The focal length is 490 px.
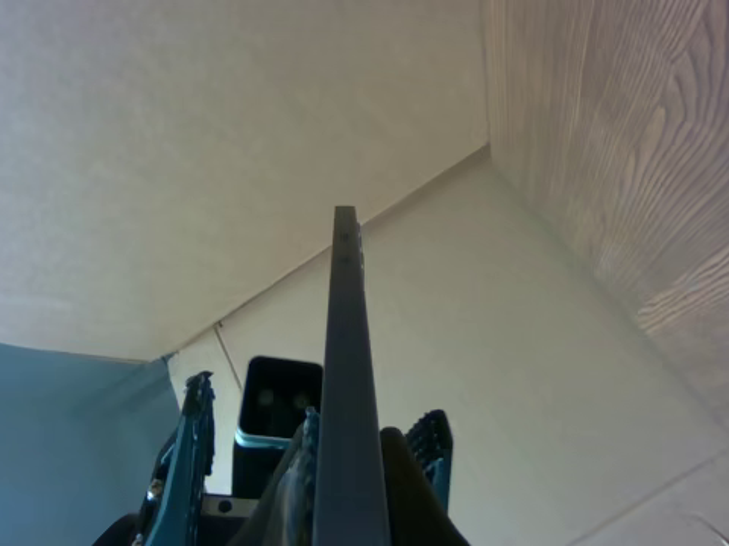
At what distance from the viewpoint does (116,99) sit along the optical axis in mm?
438

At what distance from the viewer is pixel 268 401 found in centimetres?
24.3

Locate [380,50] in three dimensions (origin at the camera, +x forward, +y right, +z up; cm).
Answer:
(55.7, 1.8, 25.3)

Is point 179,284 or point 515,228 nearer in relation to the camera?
point 179,284

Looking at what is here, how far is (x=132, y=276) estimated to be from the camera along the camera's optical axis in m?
0.663

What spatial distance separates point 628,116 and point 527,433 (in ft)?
1.771

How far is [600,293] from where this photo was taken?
2.710 ft

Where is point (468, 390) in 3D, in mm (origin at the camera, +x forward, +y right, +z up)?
(841, 178, -201)

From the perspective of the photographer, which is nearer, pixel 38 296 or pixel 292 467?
pixel 292 467

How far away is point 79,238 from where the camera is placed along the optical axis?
55.4cm

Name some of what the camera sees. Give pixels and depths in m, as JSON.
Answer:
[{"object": "phone", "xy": [345, 349], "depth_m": 0.093}]

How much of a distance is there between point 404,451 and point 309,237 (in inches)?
29.75

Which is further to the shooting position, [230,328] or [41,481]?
[41,481]

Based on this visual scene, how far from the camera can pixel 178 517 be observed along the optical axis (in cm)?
14.6

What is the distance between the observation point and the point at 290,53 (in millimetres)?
498

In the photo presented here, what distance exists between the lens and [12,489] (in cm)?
103.0

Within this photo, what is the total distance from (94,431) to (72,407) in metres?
0.079

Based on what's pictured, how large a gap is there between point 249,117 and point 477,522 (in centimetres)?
70.3
